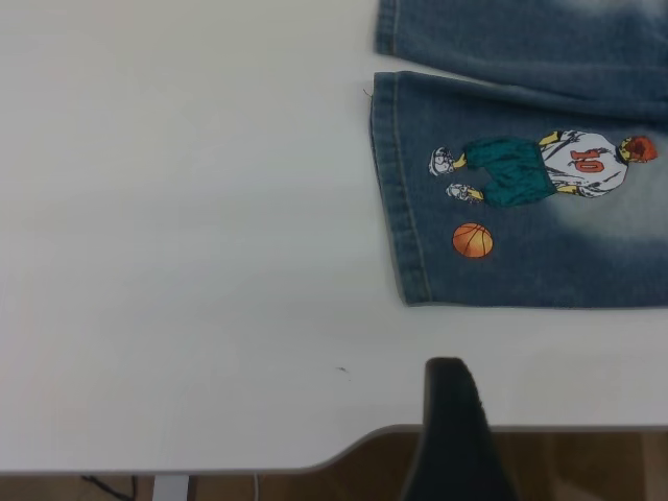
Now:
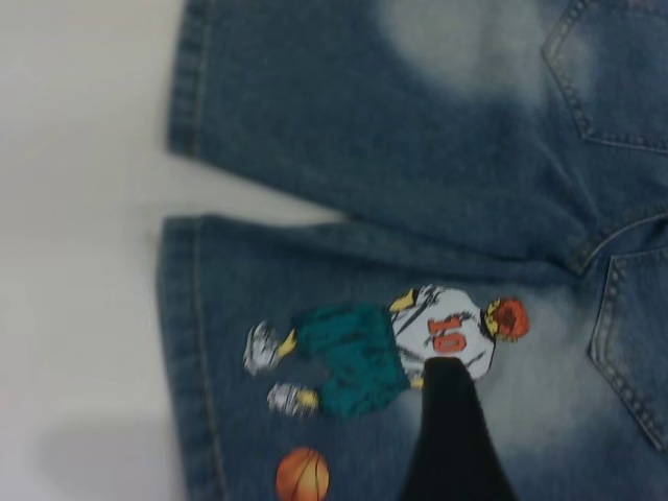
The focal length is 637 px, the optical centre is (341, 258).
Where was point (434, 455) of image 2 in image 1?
on the gripper
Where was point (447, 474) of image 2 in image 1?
on the gripper
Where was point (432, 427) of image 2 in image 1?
on the gripper
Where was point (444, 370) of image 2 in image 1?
on the gripper
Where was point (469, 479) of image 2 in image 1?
on the gripper
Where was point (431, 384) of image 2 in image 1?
on the gripper
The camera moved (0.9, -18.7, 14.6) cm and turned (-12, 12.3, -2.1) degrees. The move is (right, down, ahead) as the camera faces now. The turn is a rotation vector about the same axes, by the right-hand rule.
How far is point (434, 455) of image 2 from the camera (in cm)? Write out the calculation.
Match in image 1: it moves with the camera, so can't triangulate
Depth: about 9.2 cm
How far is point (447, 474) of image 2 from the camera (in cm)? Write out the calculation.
Match in image 1: it moves with the camera, so can't triangulate
Depth: about 8.7 cm
